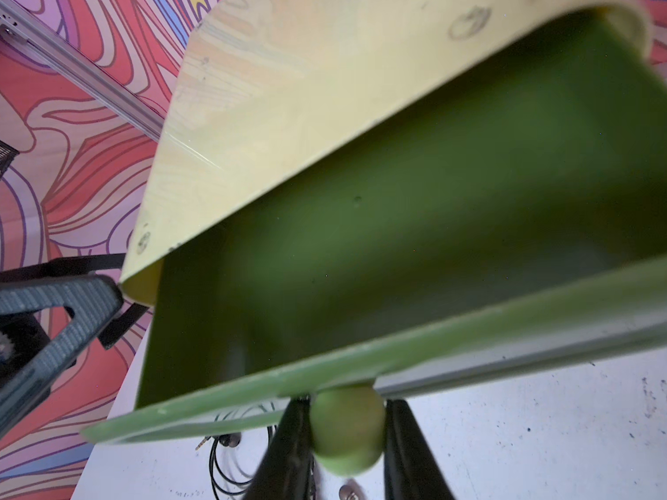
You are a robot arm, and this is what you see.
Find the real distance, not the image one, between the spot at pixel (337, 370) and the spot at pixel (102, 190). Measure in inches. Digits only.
26.5
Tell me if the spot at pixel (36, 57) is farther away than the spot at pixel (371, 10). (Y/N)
Y.
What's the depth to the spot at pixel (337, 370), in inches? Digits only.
2.9
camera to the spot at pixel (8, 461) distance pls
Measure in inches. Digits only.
19.9
